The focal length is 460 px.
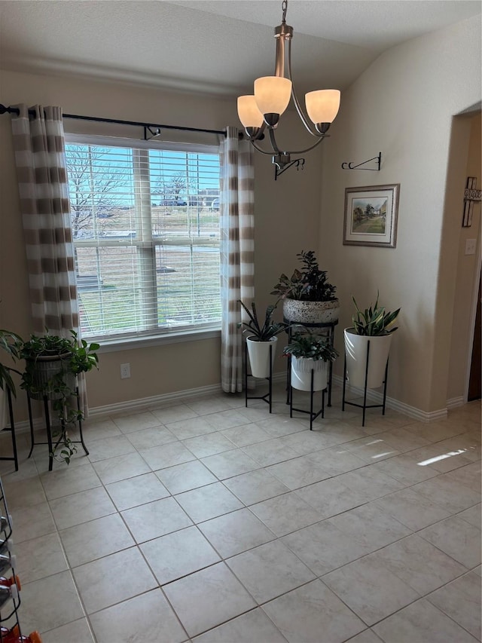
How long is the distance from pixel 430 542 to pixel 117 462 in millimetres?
1762

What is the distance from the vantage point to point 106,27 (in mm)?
2658

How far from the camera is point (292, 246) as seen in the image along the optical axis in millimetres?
4043

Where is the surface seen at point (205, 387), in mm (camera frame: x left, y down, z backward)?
(293, 549, -3895)

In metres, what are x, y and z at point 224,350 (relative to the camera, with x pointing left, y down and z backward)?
(0.14, 0.24, -3.79)

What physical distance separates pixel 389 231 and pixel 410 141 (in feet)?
2.05

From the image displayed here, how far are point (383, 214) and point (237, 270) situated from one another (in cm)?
118

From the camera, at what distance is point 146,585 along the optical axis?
1.85 m

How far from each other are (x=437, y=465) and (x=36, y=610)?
219cm

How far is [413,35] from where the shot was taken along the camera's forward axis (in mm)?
3055

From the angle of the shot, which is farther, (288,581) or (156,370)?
(156,370)

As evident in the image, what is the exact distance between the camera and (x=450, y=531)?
7.12ft

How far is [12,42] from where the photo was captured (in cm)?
262

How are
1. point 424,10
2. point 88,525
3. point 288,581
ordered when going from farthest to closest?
point 424,10, point 88,525, point 288,581

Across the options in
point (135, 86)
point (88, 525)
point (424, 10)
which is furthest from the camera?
point (135, 86)

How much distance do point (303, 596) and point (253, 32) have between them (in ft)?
10.1

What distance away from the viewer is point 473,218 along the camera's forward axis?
129 inches

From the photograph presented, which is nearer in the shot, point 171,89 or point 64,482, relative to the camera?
point 64,482

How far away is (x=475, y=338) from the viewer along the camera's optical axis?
3623mm

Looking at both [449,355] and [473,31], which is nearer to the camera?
[473,31]

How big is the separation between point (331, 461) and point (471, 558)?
36.6 inches

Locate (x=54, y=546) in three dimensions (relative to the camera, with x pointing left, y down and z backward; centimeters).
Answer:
(83, 100, -207)

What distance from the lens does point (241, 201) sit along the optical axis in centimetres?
358
